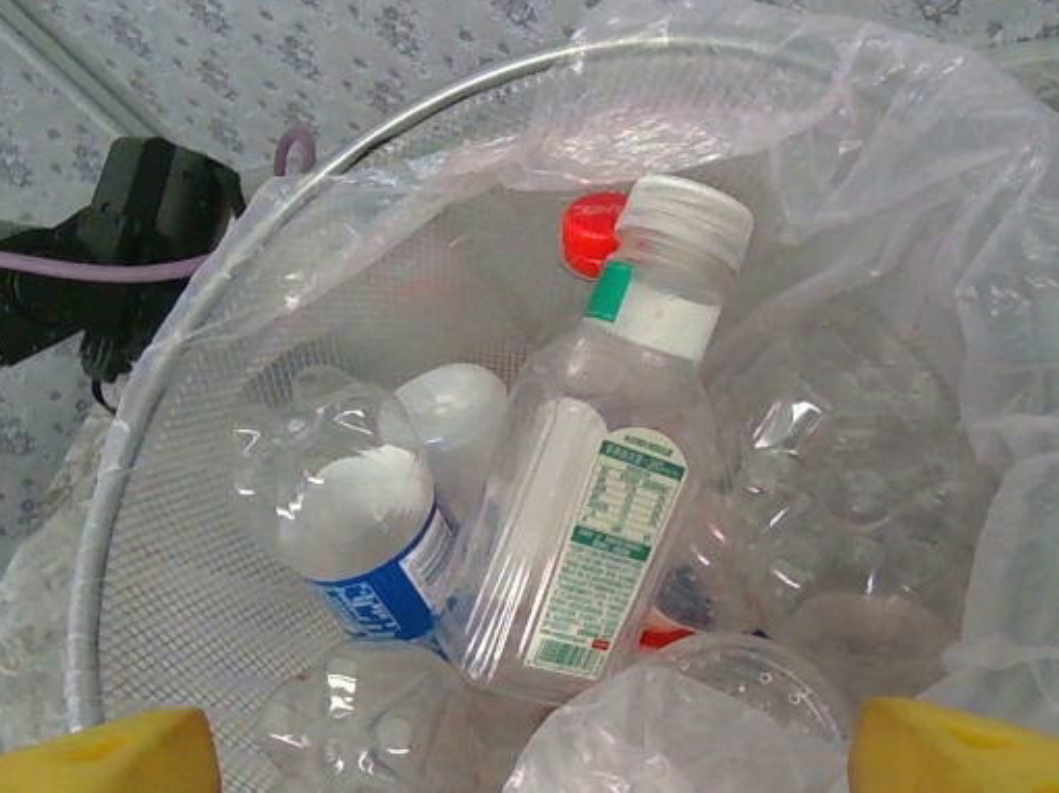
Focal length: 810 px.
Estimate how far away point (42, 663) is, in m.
0.661
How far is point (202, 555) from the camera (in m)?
0.262
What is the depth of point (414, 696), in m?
0.218
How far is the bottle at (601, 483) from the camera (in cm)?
24.2
